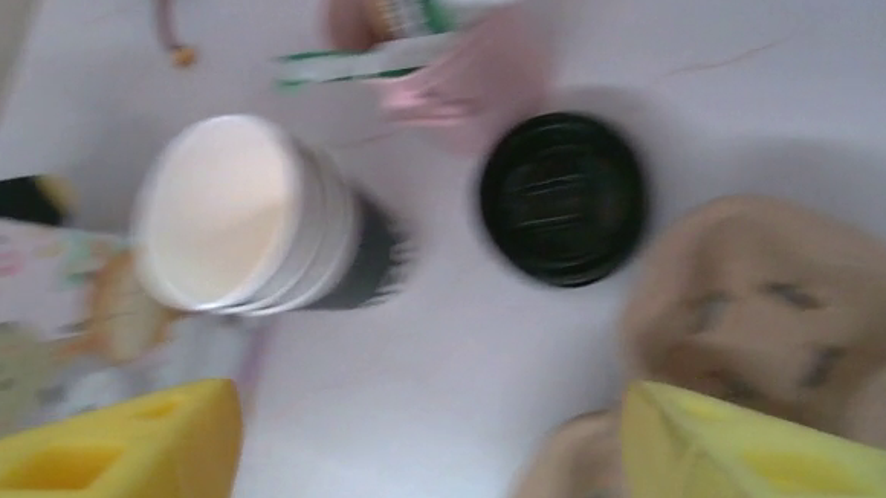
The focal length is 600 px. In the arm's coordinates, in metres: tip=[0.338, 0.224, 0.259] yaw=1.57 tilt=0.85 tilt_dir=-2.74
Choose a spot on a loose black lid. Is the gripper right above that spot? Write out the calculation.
Loose black lid: at (561, 196)
Where the gripper would land: (623, 390)
Error right in the image: about -0.020 m
Error up in the image: about 0.100 m
Image right, in the arm's axes = (cos(yaw), sin(yaw)) = (cos(1.57), sin(1.57)) = (0.001, 1.000)
Image up, in the arm's axes = (-sin(yaw), cos(yaw)) = (-1.000, 0.001)
Move = error right * image right + error up * image up = -0.020 * (0.001, 1.000) + 0.100 * (-1.000, 0.001) = (-0.100, -0.020) m
Goal = tip + move = (0.338, 0.224) + (-0.100, -0.020) = (0.238, 0.204) m
Length of the move = sqrt((-0.100)^2 + (-0.020)^2) = 0.102 m
Lined up (within 0.02 m)? 0.102 >= 0.02, so no
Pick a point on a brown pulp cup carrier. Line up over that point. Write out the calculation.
Brown pulp cup carrier: at (763, 303)
Where the gripper would land: (623, 390)
Error right in the image: about 0.068 m
Error up in the image: about 0.039 m
Image right, in the arm's axes = (cos(yaw), sin(yaw)) = (cos(1.57), sin(1.57)) = (0.001, 1.000)
Image up, in the arm's axes = (-sin(yaw), cos(yaw)) = (-1.000, 0.001)
Move = error right * image right + error up * image up = 0.068 * (0.001, 1.000) + 0.039 * (-1.000, 0.001) = (-0.039, 0.068) m
Goal = tip + move = (0.338, 0.224) + (-0.039, 0.068) = (0.299, 0.292) m
Length of the move = sqrt((-0.039)^2 + 0.068^2) = 0.078 m
Lined up before the move (within 0.02 m)? 0.078 >= 0.02, so no
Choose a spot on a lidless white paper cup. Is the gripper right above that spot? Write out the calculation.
Lidless white paper cup: at (245, 214)
Where the gripper would land: (623, 390)
Error right in the image: about -0.147 m
Error up in the image: about 0.078 m
Image right, in the arm's axes = (cos(yaw), sin(yaw)) = (cos(1.57), sin(1.57)) = (0.001, 1.000)
Image up, in the arm's axes = (-sin(yaw), cos(yaw)) = (-1.000, 0.001)
Move = error right * image right + error up * image up = -0.147 * (0.001, 1.000) + 0.078 * (-1.000, 0.001) = (-0.078, -0.147) m
Goal = tip + move = (0.338, 0.224) + (-0.078, -0.147) = (0.260, 0.077) m
Length of the move = sqrt((-0.078)^2 + (-0.147)^2) = 0.166 m
Lined up (within 0.02 m)? 0.166 >= 0.02, so no
